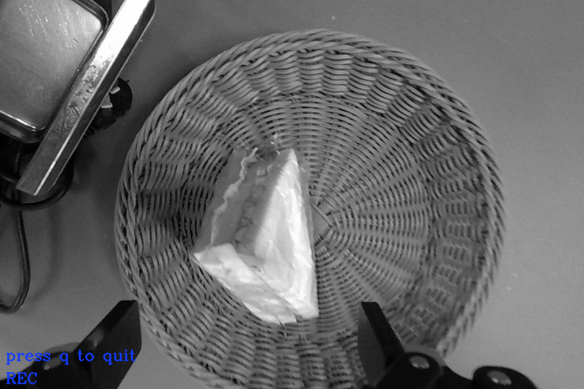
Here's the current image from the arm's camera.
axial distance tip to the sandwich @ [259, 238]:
4.2 cm
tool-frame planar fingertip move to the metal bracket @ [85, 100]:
11.2 cm left, 9.6 cm up
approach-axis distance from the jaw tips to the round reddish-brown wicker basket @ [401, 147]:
15.9 cm
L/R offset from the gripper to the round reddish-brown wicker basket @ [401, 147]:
11.5 cm right
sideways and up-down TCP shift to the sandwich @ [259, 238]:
0.1 cm right, 2.0 cm up
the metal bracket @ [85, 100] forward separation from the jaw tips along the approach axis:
9.2 cm
